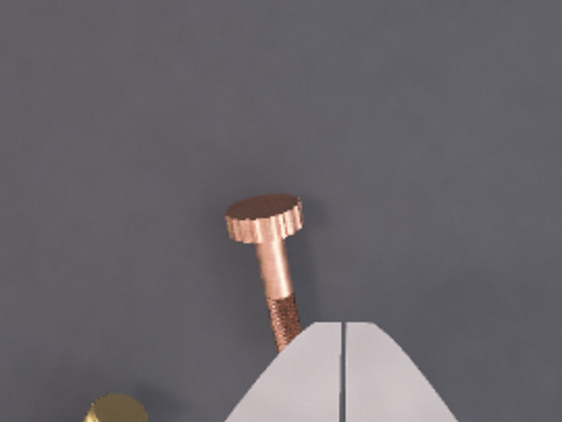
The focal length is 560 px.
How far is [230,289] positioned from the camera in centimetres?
16.3

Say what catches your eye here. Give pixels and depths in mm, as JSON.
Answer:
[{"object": "bolt", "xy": [265, 227], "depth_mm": 135}]

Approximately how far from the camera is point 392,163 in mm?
146

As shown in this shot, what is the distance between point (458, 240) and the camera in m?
0.152

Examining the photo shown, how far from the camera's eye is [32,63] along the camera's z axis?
0.145 metres

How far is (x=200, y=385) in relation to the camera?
0.574ft

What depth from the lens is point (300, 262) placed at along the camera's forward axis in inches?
6.22

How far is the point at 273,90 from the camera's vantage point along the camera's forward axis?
143 mm

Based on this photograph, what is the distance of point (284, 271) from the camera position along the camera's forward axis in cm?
14.6
